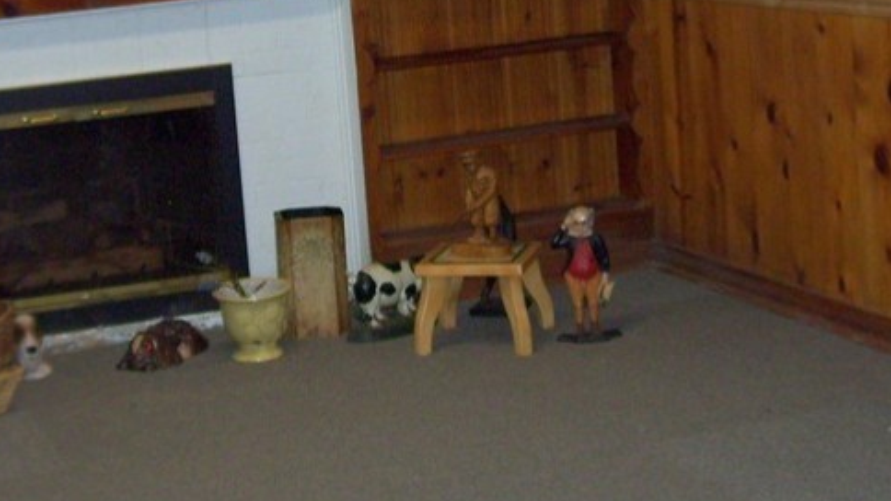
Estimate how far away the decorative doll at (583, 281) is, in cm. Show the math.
Opposite edges: (574, 205), (605, 337)
Physical size ≈ 40.1 cm
Apparent size = √((605 − 574)² + (337 − 205)²) = 136 px
Focal length ≈ 1950 px
Depth = focal length × physical size / apparent size = 1950 × 40.1 / 136 = 575.0 cm
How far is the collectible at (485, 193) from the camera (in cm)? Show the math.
Opposite edges: (479, 156), (488, 245)
Physical size ≈ 26.4 cm
Apparent size = √((488 − 479)² + (245 − 156)²) = 89 px
Depth = focal length × physical size / apparent size = 1950 × 26.4 / 89 = 578.4 cm
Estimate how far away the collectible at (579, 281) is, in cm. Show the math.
Opposite edges: (574, 205), (601, 340)
Physical size ≈ 40.6 cm
Apparent size = √((601 − 574)² + (340 − 205)²) = 138 px
Depth = focal length × physical size / apparent size = 1950 × 40.6 / 138 = 573.7 cm
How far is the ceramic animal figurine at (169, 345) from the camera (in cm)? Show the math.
Opposite edges: (118, 366), (208, 340)
Physical size ≈ 27.1 cm
Apparent size = √((208 − 118)² + (366 − 340)²) = 94 px
Depth = focal length × physical size / apparent size = 1950 × 27.1 / 94 = 562.2 cm
